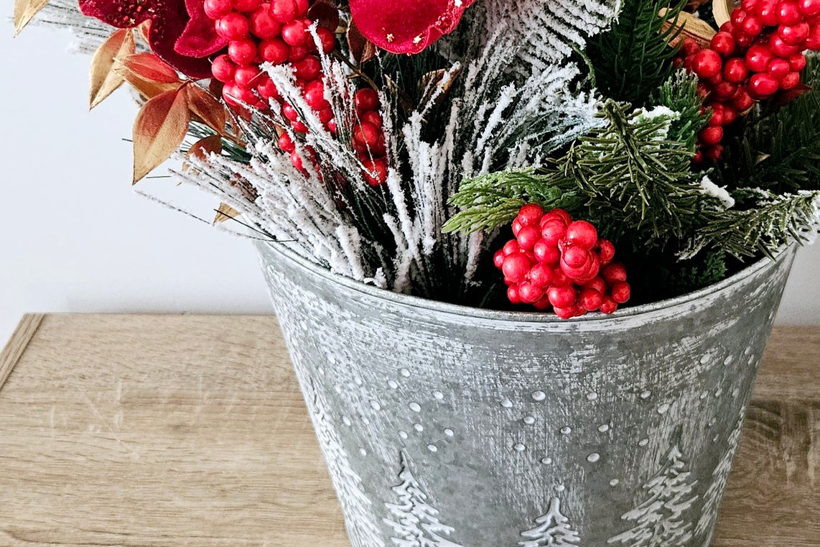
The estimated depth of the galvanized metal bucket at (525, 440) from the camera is 57 cm.
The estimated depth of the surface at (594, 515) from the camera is 60 cm.
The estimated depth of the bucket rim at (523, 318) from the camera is 52 cm.
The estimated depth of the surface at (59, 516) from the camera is 71 cm.
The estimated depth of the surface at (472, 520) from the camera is 60 cm.
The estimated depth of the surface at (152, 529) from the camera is 70 cm.
